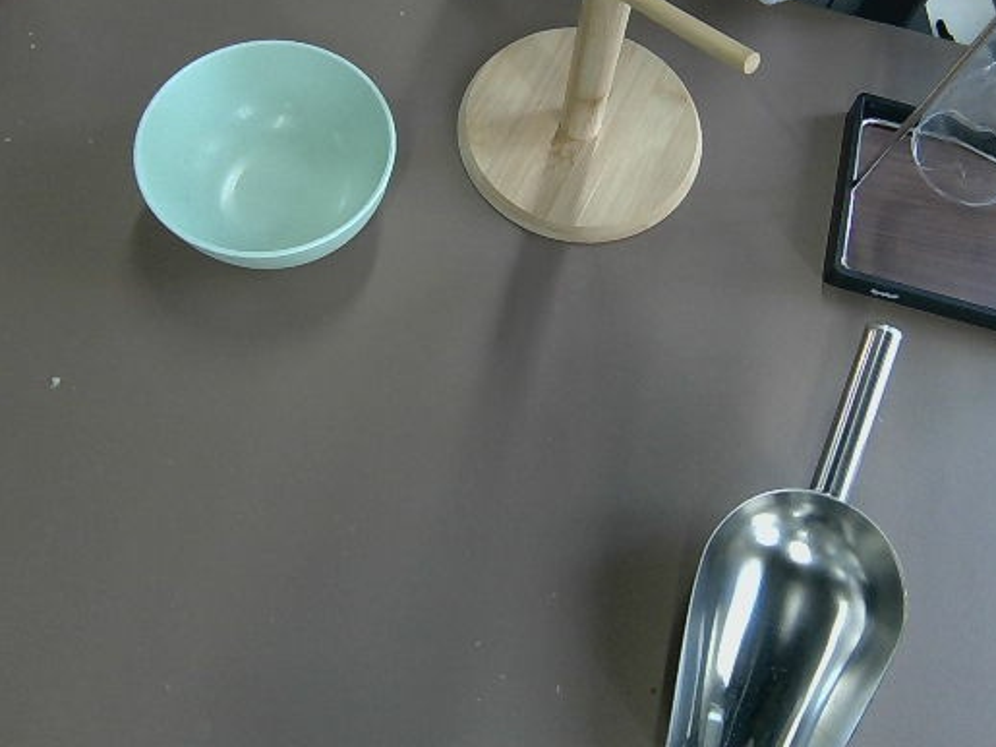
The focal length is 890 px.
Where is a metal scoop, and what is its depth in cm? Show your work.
Location: (797, 610)
Endpoints: (719, 526), (895, 555)
Size in the image = √((895 − 719)² + (555 − 526)²) = 178 px
True size ≈ 8.1 cm
Depth = focal length × true size ÷ size in the image = 890 × 8.1 ÷ 178 = 40.5 cm
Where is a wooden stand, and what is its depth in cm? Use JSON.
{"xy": [577, 122], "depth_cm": 52.4}
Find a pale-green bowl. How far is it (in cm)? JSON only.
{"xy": [263, 148], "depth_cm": 51.7}
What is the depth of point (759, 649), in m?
0.421
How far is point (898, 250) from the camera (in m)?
0.532
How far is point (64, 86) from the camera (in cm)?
54.2
